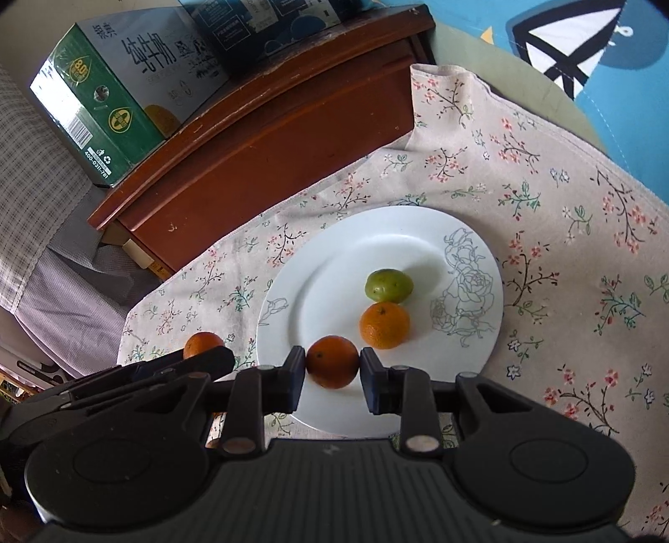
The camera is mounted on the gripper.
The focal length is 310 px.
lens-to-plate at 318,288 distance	28 centimeters.
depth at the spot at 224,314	33 centimeters.
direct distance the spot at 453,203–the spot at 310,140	18 centimeters.
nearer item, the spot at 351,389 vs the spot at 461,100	The spot at 351,389.
